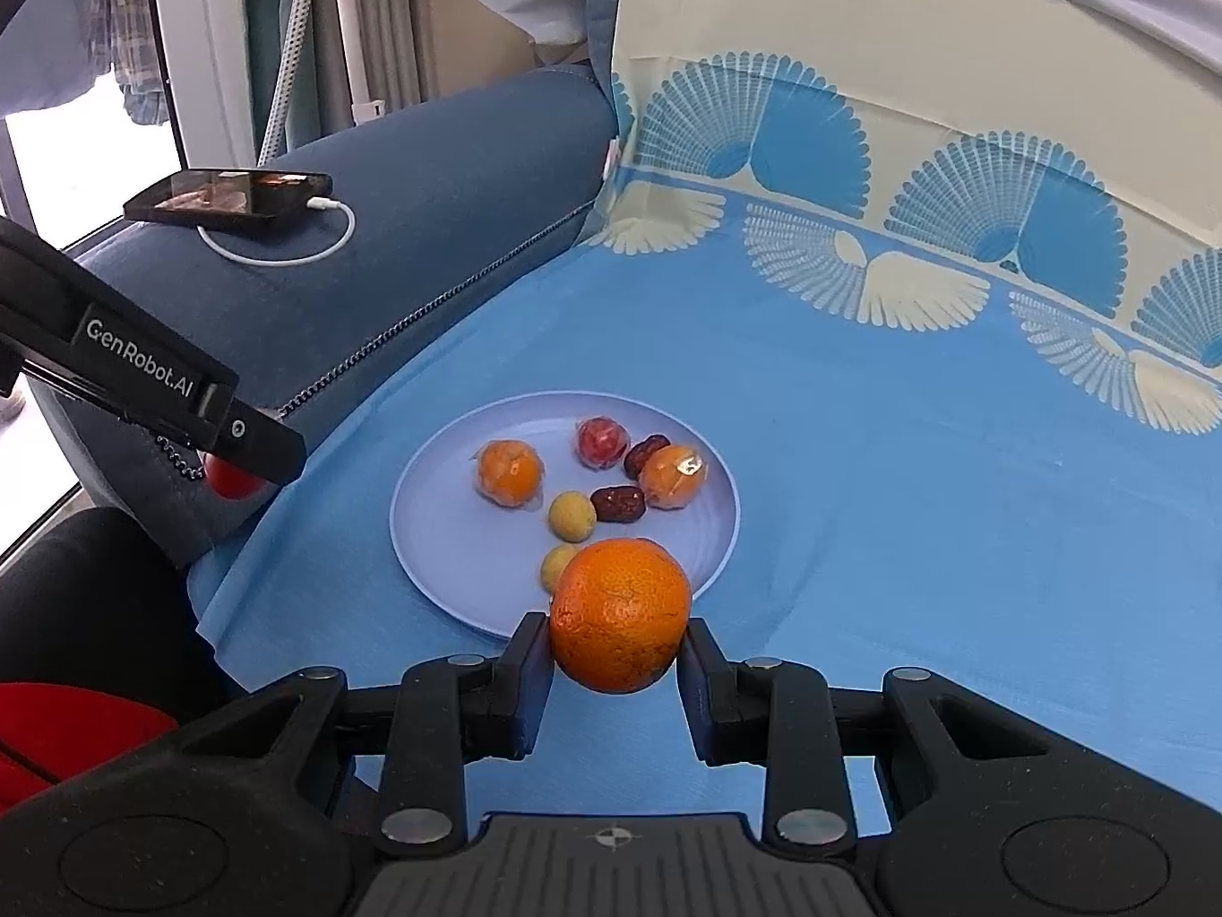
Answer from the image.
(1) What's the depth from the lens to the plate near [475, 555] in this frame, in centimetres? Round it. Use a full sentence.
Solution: The range from the camera to the plate near [475, 555] is 37 centimetres.
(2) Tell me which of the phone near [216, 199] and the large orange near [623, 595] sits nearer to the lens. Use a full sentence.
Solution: The phone near [216, 199] and the large orange near [623, 595] differ in depth, and the closer of them is the large orange.
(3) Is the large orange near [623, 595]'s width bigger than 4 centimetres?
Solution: No
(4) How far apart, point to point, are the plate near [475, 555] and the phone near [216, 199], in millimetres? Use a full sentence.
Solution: The Euclidean distance from the plate near [475, 555] to the phone near [216, 199] measures 299 millimetres.
